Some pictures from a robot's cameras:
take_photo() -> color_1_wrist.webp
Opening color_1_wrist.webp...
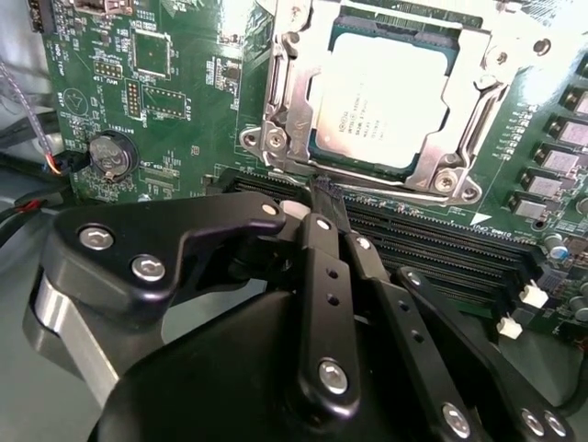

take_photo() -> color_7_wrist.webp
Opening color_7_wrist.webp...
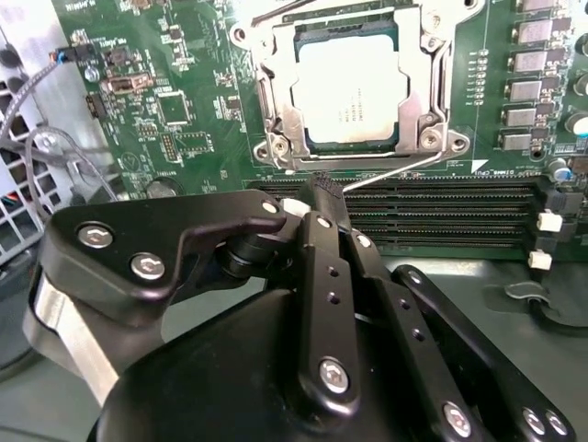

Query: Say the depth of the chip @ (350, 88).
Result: The camera sees the chip @ (350, 88) at a depth of 0.15 meters.
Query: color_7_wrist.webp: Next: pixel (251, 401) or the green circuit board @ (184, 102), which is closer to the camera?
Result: In the comparison between pixel (251, 401) and the green circuit board @ (184, 102), the closer to the camera is pixel (251, 401).
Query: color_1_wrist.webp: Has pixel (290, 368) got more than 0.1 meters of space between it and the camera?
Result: No.
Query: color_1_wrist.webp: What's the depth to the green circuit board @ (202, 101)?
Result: The green circuit board @ (202, 101) lies at roughly 0.15 meters from the camera.
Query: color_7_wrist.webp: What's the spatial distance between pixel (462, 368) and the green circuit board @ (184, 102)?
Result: A straight line from pixel (462, 368) to the green circuit board @ (184, 102) would be 0.17 meters long.
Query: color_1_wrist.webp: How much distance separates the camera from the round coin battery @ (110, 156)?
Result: Relative to the camera, the round coin battery @ (110, 156) sits at a depth of 0.17 meters.
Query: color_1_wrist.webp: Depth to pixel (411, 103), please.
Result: From where the picture was taken, pixel (411, 103) is about 0.13 meters away.
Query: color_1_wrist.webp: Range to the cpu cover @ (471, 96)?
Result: The cpu cover @ (471, 96) lies at roughly 0.12 meters from the camera.
